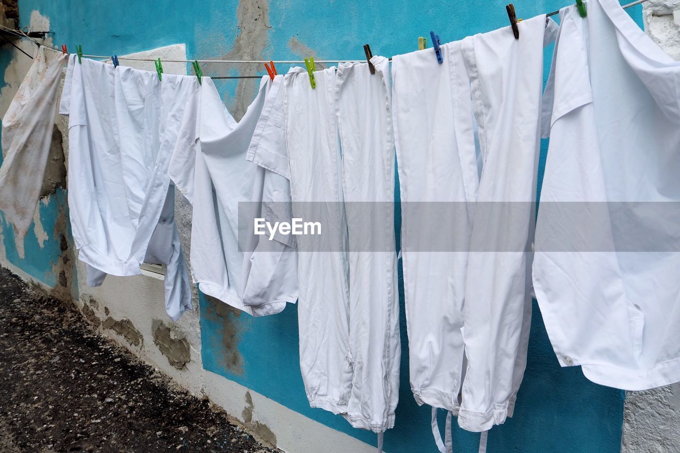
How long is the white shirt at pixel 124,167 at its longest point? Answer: Best guess, 3.1 ft.
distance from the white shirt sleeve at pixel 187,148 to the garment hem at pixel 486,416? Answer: About 4.1 ft.
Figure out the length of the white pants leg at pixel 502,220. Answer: 3.0 ft.
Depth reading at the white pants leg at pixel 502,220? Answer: I'd say 4.5 ft.
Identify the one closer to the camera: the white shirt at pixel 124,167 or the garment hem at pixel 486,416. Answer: The garment hem, it seems.
